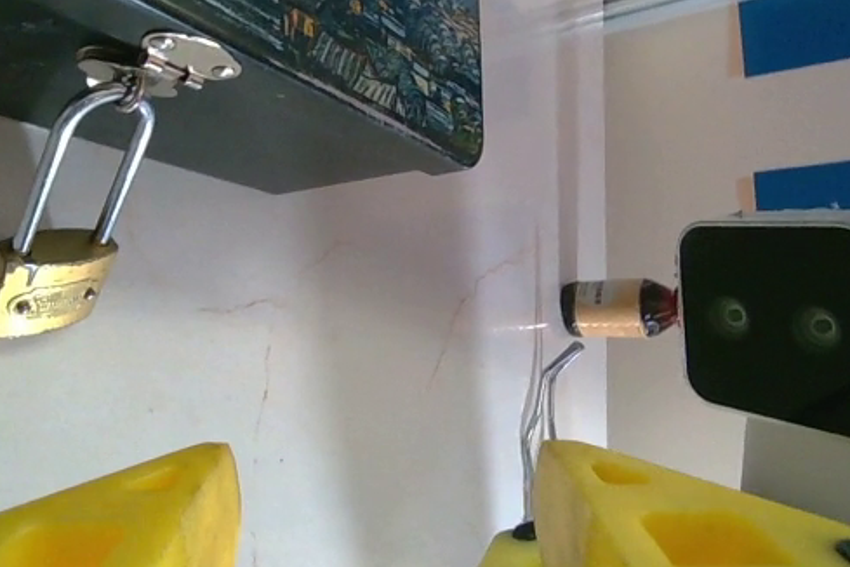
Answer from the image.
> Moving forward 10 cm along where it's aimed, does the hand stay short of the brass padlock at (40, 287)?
no
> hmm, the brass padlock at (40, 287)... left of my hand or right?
left
